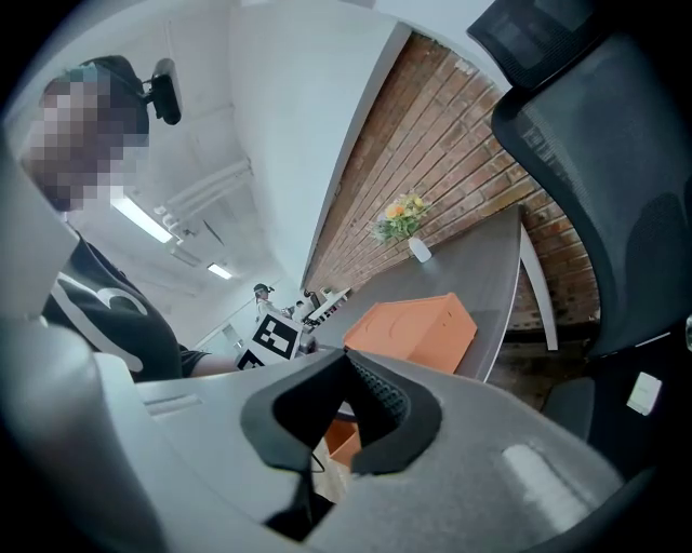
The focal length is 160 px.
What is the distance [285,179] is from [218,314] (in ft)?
14.303

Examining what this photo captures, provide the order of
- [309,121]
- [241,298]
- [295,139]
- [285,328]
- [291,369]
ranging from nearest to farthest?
1. [291,369]
2. [285,328]
3. [309,121]
4. [295,139]
5. [241,298]

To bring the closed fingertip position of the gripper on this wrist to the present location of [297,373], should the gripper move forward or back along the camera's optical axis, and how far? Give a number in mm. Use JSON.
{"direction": "back", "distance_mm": 39}

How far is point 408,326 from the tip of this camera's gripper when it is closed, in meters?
0.177

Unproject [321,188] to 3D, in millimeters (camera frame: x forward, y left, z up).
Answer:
(978, 159, 540)

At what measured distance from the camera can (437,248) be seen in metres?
0.690

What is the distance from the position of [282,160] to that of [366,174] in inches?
29.62

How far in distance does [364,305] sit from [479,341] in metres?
0.635

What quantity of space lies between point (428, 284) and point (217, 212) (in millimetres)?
3112

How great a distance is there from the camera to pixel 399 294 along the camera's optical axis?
592 mm

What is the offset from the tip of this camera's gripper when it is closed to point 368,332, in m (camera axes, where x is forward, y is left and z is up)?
(0.229, -0.053, -0.074)

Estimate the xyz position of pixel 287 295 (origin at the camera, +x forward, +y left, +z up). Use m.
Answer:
(4.427, 1.667, -0.639)

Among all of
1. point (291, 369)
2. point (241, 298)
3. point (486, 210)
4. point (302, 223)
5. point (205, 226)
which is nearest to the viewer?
point (291, 369)

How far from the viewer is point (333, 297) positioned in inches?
87.25

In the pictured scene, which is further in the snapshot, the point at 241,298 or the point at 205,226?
the point at 241,298

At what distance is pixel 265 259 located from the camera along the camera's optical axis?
4.519m

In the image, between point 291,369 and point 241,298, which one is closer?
point 291,369

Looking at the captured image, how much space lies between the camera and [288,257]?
10.117ft

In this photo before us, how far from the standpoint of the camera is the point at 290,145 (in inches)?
35.73

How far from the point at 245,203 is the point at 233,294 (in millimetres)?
2762

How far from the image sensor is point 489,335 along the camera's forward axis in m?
0.184

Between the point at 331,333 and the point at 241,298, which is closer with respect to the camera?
the point at 331,333

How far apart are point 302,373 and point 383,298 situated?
0.650m

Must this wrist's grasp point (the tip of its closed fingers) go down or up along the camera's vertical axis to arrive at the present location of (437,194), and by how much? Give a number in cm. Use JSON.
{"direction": "up", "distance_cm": 38.5}

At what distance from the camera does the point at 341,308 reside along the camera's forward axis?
3.860 ft

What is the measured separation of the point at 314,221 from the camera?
4.418ft

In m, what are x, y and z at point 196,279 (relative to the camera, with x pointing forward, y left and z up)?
(3.383, 3.901, -0.170)
